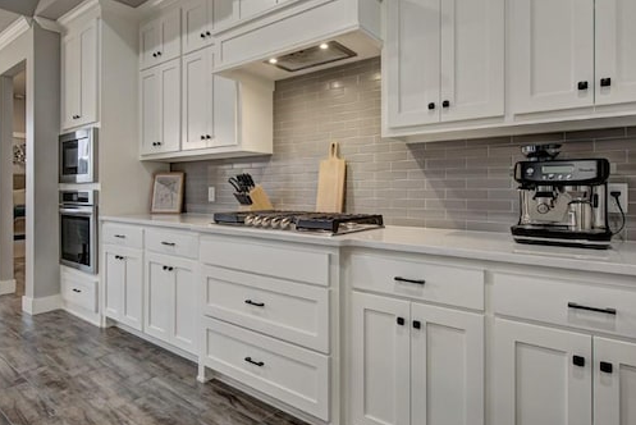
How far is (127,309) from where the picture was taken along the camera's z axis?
314cm

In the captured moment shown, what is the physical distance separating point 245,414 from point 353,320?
2.75ft

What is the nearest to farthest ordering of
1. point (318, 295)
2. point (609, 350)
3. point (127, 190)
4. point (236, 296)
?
point (609, 350) → point (318, 295) → point (236, 296) → point (127, 190)

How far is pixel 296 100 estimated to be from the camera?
283 centimetres

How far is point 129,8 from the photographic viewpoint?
11.2 ft

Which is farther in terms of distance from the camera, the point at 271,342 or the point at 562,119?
the point at 271,342

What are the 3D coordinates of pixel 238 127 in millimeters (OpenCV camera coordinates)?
(-569, -617, 2820)

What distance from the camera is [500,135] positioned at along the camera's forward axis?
6.38 ft

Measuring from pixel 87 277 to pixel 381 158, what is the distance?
111 inches

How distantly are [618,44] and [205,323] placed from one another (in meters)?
2.41

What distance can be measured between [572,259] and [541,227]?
13.7 inches

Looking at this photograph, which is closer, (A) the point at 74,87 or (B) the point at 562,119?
(B) the point at 562,119

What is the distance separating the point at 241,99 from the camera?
9.12 ft

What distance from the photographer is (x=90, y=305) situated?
3.52m

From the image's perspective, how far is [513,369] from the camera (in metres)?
1.43

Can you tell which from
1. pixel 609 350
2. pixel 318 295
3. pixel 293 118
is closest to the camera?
pixel 609 350

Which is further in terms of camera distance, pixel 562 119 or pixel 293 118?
pixel 293 118

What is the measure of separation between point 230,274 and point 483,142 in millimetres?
1548

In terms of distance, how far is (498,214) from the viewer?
2.01m

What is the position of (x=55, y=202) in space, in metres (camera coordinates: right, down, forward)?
(-2.52, -0.10, 3.84)

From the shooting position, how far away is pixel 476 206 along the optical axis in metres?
2.08

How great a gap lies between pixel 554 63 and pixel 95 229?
3.49m

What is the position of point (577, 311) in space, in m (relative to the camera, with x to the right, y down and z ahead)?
(0.85, 0.32, 1.30)
